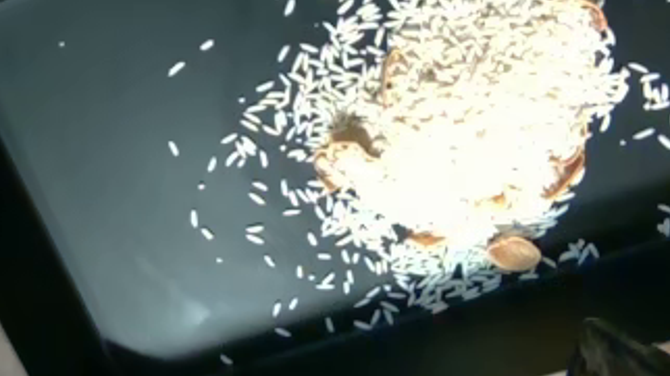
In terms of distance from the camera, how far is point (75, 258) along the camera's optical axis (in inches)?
10.15

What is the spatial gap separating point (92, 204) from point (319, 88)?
0.319 ft

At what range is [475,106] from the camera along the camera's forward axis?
23.6 cm

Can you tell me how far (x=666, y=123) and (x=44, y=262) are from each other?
0.755ft

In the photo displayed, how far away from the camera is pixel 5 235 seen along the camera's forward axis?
236 millimetres

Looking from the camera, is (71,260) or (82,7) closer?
(82,7)

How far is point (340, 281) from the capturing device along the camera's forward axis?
264 millimetres

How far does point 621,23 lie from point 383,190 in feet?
0.313

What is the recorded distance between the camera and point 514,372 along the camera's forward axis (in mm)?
240

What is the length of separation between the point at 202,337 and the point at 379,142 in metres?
0.106

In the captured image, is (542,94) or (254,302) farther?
(254,302)

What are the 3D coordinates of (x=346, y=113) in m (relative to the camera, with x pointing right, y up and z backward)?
(0.003, 0.027, -0.240)

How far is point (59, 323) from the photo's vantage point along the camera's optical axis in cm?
25.3

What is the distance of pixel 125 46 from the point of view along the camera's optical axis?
0.754 ft

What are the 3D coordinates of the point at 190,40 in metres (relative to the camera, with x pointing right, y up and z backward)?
(-0.051, 0.052, -0.230)

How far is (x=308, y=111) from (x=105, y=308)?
115mm

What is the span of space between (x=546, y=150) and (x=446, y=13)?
0.189 feet

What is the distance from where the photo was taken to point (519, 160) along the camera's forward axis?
24.2cm

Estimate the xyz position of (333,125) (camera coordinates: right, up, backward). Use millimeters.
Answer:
(-1, 22, -241)

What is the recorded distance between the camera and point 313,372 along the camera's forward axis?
0.880 ft

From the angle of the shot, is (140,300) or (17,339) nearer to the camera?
(17,339)
